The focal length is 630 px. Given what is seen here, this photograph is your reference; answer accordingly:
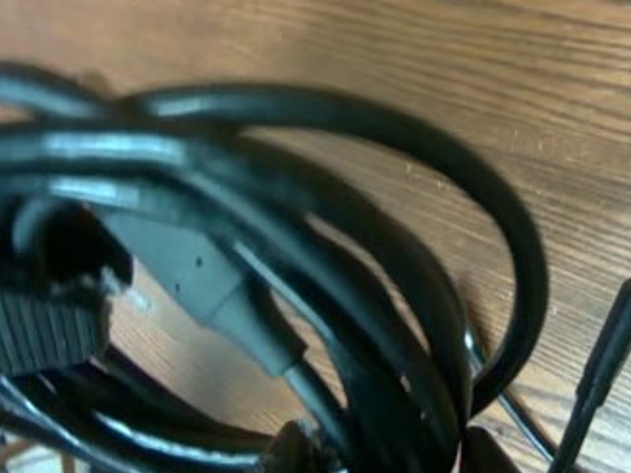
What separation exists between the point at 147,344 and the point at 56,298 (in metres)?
0.467

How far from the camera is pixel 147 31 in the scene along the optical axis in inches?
18.84

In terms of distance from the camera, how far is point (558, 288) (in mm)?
252

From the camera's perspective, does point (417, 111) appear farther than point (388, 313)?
Yes

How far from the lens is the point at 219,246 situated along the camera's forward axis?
0.086m

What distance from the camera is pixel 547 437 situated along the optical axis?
0.871ft

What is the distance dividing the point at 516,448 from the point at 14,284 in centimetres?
24.7

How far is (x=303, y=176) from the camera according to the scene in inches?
3.03

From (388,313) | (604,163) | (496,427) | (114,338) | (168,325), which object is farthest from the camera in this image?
(114,338)

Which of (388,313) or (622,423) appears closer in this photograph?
(388,313)

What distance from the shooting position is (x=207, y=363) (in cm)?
47.5

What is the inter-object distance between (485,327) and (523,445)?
5.6 centimetres

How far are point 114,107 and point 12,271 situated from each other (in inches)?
1.12

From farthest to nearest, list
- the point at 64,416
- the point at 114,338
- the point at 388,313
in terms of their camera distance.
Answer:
the point at 114,338, the point at 64,416, the point at 388,313

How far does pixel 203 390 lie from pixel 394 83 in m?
0.288

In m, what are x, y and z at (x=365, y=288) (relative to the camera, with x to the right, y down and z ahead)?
(0.007, 0.007, 0.080)

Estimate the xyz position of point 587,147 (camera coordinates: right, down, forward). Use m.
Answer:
(0.107, -0.035, 0.234)

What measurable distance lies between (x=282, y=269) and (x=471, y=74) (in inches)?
8.59

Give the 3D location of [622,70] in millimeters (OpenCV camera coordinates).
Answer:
(115, -62, 220)

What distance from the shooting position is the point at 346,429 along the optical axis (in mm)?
89

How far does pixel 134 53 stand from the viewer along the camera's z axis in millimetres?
498

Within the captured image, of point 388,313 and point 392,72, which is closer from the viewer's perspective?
point 388,313

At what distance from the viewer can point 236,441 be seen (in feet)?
0.372
